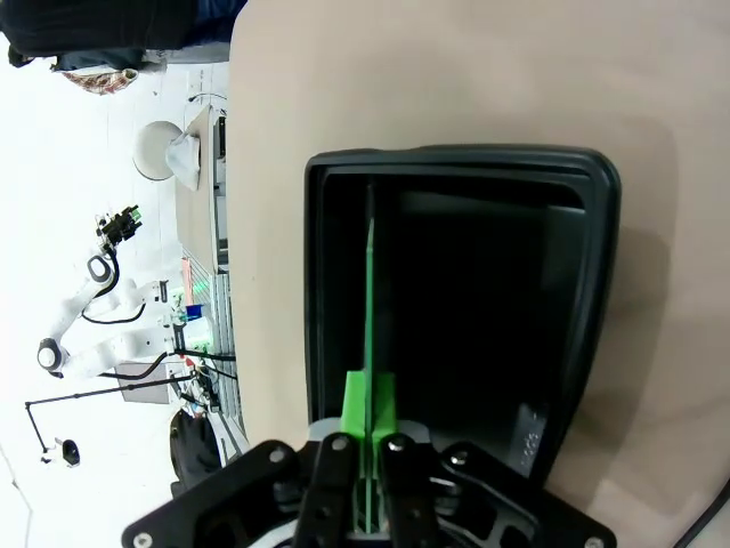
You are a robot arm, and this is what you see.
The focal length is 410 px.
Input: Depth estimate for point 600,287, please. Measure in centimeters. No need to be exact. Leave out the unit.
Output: 8
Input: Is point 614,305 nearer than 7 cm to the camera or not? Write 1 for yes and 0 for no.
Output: 0
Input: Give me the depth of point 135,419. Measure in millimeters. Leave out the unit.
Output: 2451
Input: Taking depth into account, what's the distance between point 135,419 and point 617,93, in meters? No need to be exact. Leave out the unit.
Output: 3.07
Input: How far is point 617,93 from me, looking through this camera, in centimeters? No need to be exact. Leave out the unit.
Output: 9
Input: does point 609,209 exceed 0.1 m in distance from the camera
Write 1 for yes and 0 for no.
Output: 0
